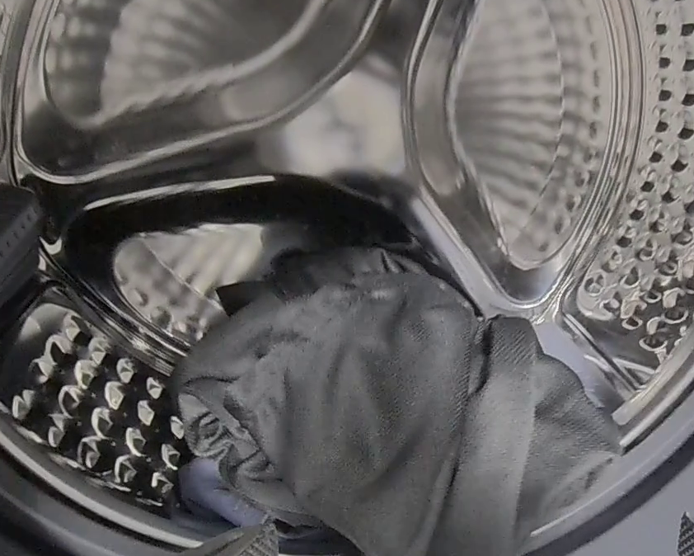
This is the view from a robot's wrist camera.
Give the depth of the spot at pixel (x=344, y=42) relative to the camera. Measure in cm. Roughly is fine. 26 cm.
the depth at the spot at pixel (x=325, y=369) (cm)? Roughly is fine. 17 cm.
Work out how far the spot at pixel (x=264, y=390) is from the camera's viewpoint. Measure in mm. 176 mm.
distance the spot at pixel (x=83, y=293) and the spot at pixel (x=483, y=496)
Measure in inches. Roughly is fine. 13 in.
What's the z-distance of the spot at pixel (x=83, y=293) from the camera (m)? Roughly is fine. 0.33 m.
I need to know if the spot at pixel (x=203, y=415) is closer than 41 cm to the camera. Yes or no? Yes.
